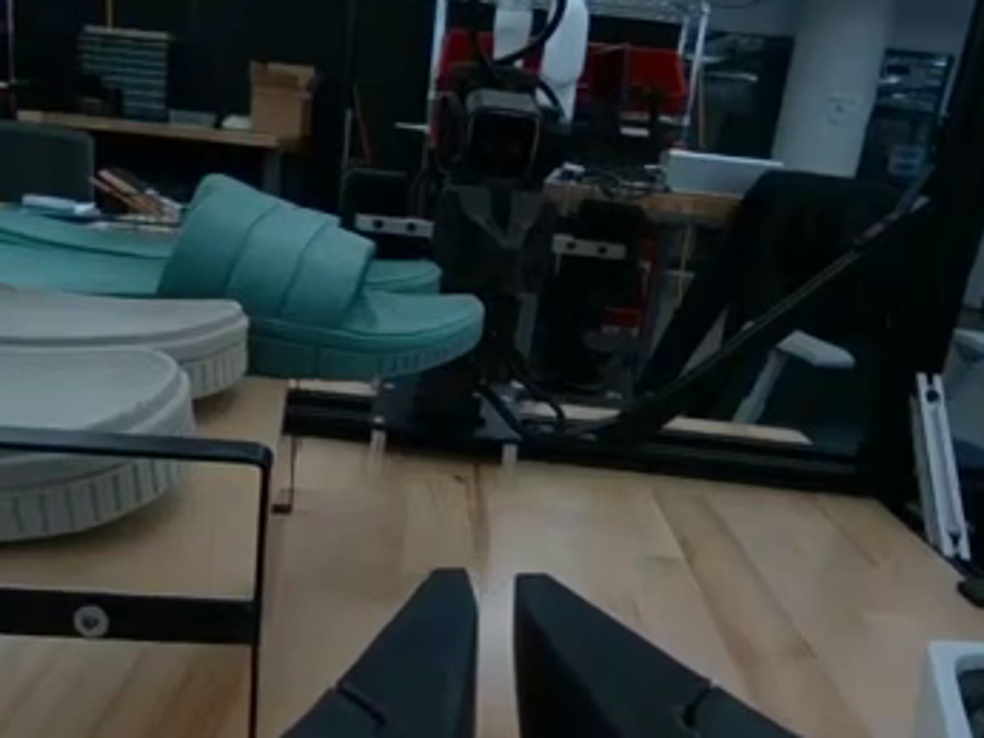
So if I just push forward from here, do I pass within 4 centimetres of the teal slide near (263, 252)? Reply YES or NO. NO
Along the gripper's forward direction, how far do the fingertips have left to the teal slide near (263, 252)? 0.288 metres
